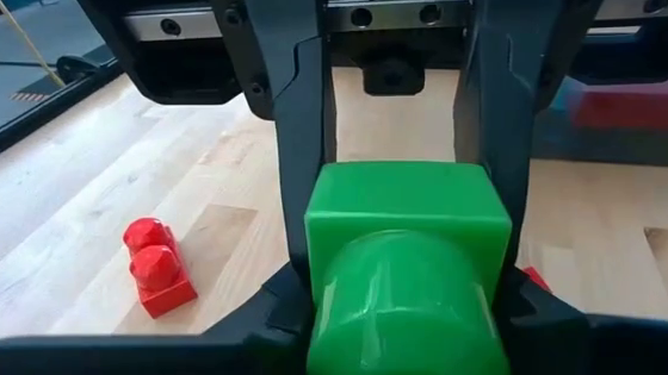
estimated depth of the spot at pixel 617,31	13 cm.
estimated depth of the spot at pixel 291,373	5 cm.
estimated depth of the spot at pixel 230,110	48 cm.
estimated depth of the spot at pixel 97,349	4 cm.
estimated depth of the spot at pixel 214,116	47 cm.
